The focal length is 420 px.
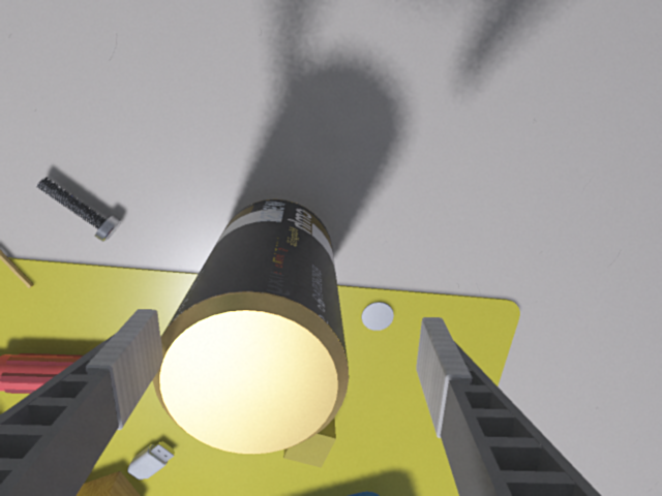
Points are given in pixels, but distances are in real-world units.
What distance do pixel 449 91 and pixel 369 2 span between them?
61 millimetres

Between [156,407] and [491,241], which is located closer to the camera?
[491,241]

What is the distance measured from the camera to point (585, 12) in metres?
0.21

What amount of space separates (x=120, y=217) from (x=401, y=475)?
0.901ft

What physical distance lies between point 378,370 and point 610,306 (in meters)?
0.16

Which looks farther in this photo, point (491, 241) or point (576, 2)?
point (491, 241)

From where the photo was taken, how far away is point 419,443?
0.31 meters

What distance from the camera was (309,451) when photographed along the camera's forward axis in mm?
276

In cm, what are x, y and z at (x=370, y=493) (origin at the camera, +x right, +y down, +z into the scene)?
(3.1, 19.2, 32.9)

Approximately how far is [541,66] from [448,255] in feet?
0.38

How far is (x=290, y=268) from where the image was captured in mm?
155

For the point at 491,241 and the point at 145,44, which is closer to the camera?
the point at 145,44

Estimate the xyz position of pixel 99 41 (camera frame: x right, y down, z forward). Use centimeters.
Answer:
(-11.5, -10.3, 21.0)

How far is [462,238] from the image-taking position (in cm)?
25.7

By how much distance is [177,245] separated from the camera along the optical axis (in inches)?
9.87

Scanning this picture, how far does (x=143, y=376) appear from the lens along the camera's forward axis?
11.6cm

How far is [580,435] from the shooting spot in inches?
12.64
